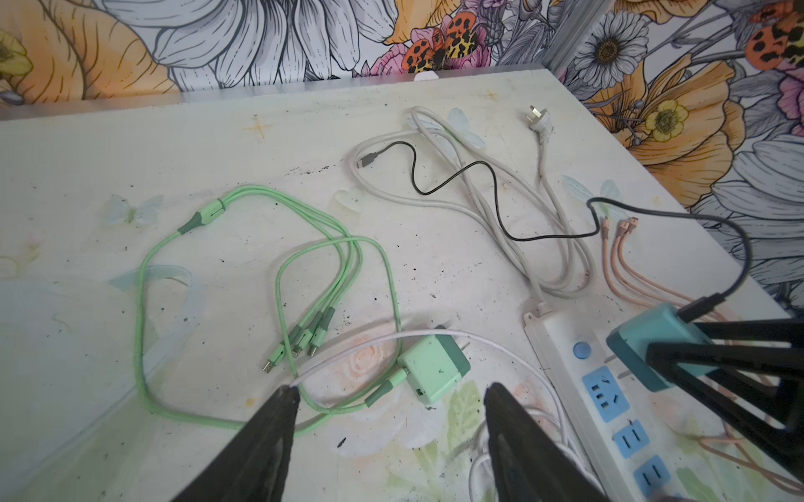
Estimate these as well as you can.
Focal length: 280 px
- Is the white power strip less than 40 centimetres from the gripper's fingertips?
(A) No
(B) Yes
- (B) Yes
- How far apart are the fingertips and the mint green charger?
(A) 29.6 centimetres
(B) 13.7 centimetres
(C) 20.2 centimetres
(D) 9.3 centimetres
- (B) 13.7 centimetres
